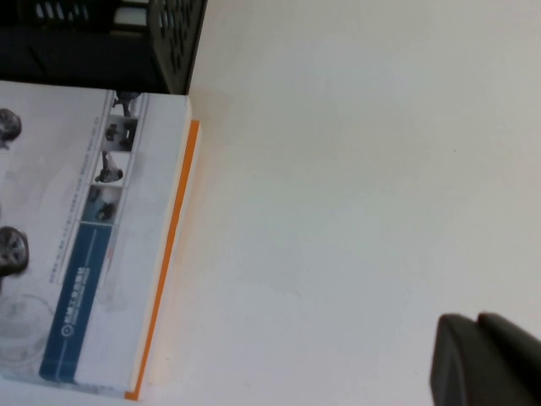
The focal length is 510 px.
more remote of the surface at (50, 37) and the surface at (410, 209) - the surface at (410, 209)
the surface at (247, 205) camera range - 37.7 cm
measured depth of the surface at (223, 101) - 41.0 cm
